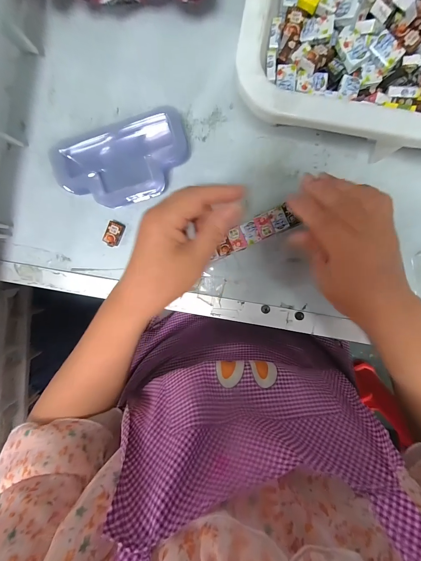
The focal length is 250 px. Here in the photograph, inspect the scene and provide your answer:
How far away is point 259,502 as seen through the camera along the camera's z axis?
0.536ft

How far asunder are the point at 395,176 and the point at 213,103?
208mm

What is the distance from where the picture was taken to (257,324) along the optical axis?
0.953 ft

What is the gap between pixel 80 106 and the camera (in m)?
0.278

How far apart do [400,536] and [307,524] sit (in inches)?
2.01

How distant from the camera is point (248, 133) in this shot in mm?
271

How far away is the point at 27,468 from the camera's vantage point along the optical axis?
0.203 metres

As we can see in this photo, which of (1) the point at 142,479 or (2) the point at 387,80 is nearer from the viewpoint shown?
(1) the point at 142,479

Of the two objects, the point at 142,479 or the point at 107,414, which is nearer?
the point at 142,479

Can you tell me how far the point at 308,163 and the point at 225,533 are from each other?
12.38 inches

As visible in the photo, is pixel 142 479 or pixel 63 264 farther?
pixel 63 264

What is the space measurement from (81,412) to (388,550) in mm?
247

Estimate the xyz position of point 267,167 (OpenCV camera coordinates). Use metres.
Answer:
(0.062, -0.124, 0.273)

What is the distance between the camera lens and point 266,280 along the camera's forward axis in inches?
11.18

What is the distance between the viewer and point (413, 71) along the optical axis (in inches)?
8.15

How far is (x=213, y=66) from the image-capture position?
26.9 centimetres

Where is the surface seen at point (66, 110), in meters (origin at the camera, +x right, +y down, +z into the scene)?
(-0.161, -0.190, 0.279)

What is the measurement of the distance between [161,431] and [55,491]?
9.7cm

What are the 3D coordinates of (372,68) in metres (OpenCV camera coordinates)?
(0.138, -0.180, 0.212)

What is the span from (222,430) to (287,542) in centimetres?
7.1

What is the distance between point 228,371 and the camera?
0.226m

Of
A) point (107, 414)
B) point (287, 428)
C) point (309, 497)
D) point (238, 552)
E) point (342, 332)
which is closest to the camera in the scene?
point (238, 552)

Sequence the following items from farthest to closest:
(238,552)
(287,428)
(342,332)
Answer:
(342,332) > (287,428) > (238,552)
